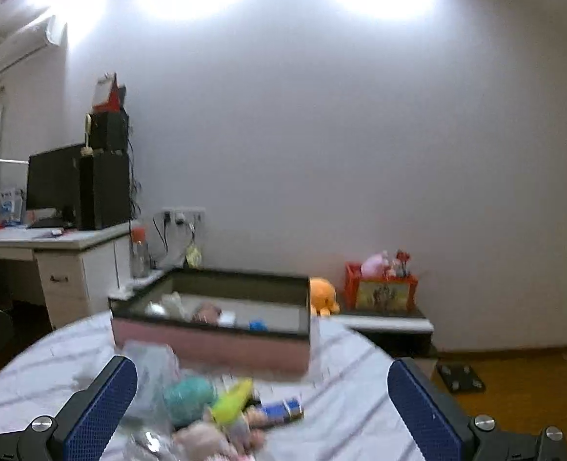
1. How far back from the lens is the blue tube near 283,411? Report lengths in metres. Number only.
0.26
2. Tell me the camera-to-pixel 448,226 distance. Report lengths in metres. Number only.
1.44
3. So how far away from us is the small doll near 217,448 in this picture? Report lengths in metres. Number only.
0.19
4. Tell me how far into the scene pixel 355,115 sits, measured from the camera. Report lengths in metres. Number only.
1.39
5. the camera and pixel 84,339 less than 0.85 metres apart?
yep
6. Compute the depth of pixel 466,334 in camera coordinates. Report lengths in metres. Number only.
1.51
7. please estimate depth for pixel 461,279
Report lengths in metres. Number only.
1.47
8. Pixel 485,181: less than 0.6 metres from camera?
nope
